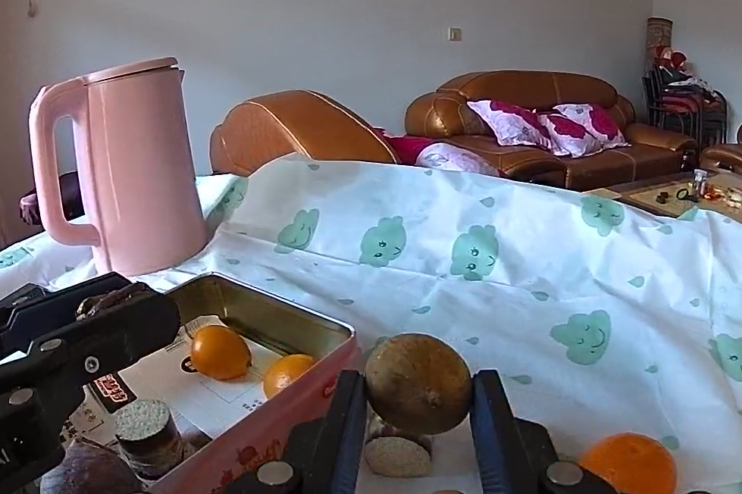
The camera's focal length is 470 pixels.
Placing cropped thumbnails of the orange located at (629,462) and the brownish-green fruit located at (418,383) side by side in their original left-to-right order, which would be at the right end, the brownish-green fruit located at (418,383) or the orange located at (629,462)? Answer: the orange
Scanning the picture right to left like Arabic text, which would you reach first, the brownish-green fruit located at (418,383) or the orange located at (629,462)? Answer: the orange
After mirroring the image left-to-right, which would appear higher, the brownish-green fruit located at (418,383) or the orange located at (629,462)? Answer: the brownish-green fruit
